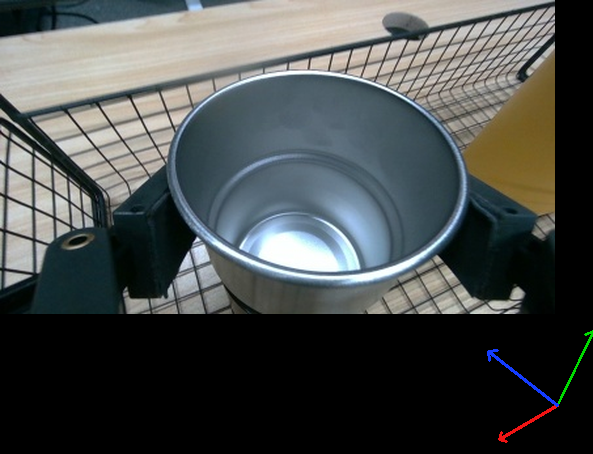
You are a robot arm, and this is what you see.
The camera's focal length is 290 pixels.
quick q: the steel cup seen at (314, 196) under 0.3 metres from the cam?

Yes.

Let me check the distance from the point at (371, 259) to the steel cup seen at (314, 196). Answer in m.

0.036 metres.

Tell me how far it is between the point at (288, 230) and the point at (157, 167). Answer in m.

0.106 metres.

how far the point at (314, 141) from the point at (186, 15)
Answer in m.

0.242 metres.

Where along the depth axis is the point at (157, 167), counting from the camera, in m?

0.190 metres.

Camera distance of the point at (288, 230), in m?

0.134 metres.

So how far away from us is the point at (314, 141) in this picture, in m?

0.111 metres.

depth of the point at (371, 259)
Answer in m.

0.111 metres.

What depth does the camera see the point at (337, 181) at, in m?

0.121 metres.

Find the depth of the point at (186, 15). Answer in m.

0.281 metres.

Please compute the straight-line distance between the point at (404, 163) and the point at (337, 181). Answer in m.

0.036 metres.

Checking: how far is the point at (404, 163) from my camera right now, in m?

0.089 metres.

